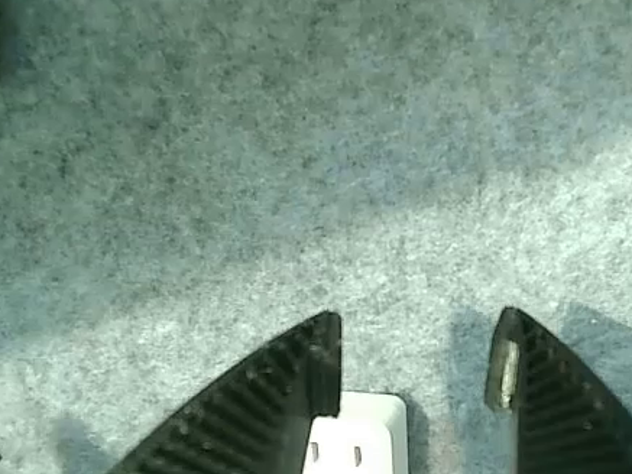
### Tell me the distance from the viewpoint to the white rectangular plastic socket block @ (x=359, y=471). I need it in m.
0.178m.

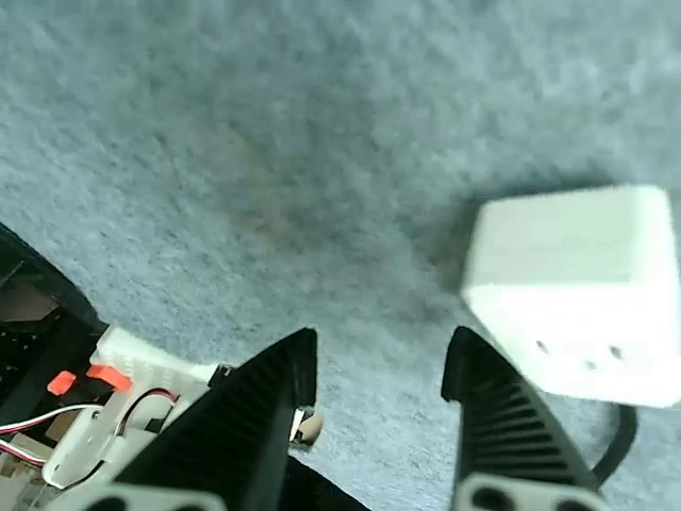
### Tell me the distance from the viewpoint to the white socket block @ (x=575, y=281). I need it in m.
0.073m.

